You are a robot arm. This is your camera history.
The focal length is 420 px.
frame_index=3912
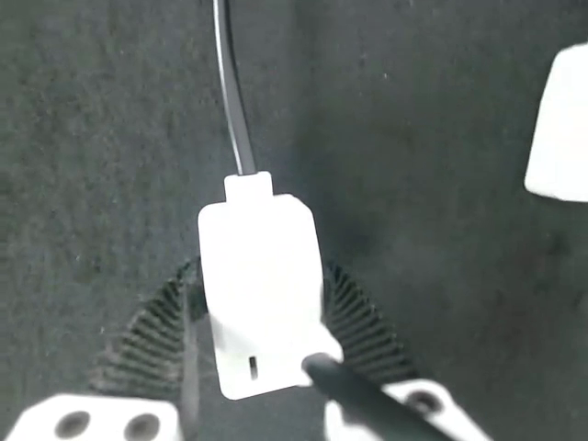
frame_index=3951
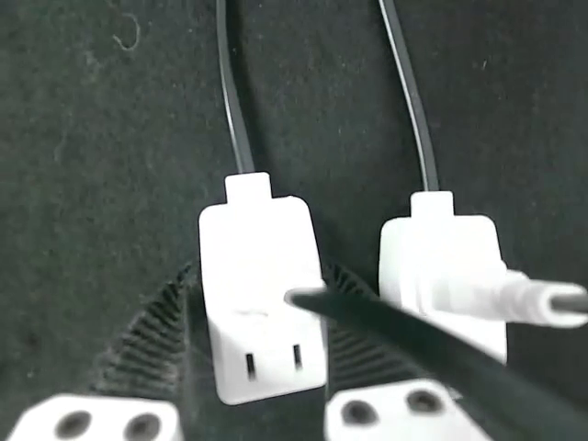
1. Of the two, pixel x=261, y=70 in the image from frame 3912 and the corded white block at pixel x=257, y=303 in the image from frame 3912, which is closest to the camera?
the corded white block at pixel x=257, y=303 in the image from frame 3912
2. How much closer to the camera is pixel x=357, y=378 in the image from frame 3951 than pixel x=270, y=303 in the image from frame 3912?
2.1 cm
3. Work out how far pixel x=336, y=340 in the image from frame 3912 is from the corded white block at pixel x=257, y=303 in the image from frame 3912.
2.1 cm
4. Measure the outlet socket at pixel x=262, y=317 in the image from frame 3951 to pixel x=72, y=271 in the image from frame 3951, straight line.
5.3 cm
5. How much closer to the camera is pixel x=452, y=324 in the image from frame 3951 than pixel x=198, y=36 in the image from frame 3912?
2.6 cm
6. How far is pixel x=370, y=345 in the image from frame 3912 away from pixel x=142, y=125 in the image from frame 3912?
9.9 cm
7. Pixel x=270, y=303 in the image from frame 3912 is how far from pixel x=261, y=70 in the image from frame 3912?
7.6 cm
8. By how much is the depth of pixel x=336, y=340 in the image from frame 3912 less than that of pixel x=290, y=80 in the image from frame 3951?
2.1 cm
